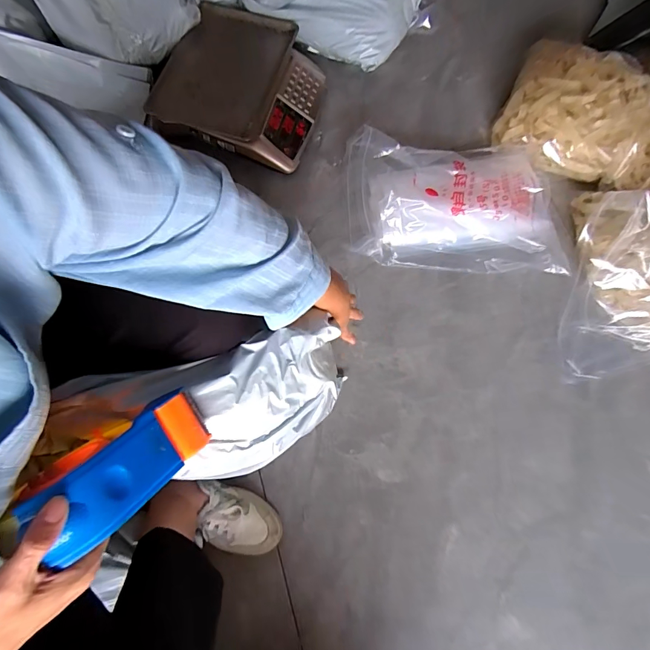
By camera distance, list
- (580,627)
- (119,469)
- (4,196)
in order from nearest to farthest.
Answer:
(4,196) < (119,469) < (580,627)

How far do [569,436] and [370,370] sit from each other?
0.38 meters

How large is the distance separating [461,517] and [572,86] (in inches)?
33.55

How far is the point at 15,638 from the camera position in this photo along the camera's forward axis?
0.843ft

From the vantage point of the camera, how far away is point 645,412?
2.646 feet

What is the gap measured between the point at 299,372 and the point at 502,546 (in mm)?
576

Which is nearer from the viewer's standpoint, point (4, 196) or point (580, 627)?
point (4, 196)

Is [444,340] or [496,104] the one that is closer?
[444,340]

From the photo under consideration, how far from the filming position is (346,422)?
2.486ft

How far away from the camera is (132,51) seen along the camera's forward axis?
0.77m

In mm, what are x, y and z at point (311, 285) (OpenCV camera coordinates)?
(-16, -41, 394)

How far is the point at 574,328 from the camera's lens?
0.83m

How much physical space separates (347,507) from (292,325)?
1.478ft

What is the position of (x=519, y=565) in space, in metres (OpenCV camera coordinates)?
(0.332, 0.414, 0.742)

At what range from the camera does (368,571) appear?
2.348ft

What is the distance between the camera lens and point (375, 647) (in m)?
0.69

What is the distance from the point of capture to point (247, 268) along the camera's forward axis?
339 millimetres

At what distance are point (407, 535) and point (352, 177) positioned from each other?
721mm

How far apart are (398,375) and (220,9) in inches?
35.11

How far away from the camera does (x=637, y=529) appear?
78.5cm

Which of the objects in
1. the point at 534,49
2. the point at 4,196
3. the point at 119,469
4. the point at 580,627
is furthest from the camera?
the point at 534,49

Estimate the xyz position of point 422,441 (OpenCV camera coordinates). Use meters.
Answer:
(0.179, 0.216, 0.769)

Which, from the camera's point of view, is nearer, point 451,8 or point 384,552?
point 384,552
